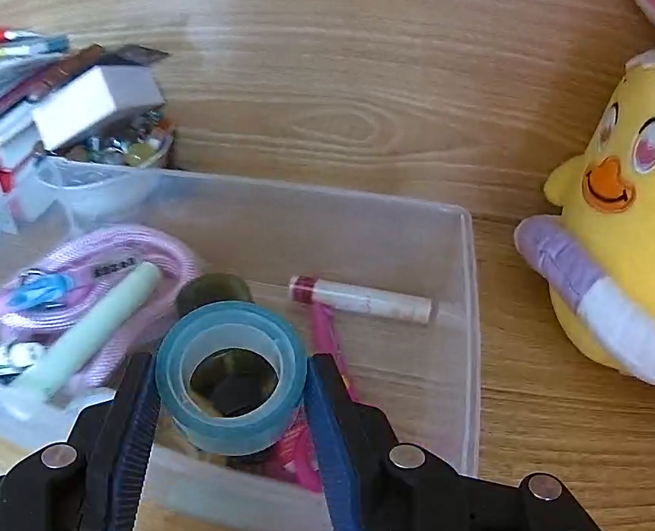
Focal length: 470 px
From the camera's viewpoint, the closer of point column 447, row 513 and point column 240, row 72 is point column 447, row 513.
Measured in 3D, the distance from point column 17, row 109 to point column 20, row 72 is 3cm.
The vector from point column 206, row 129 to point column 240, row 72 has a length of 6cm.
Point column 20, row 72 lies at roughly 26cm from the camera.
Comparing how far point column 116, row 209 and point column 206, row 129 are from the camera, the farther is point column 206, row 129.
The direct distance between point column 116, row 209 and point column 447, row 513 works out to 27cm.
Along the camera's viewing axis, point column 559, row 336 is 27cm out.
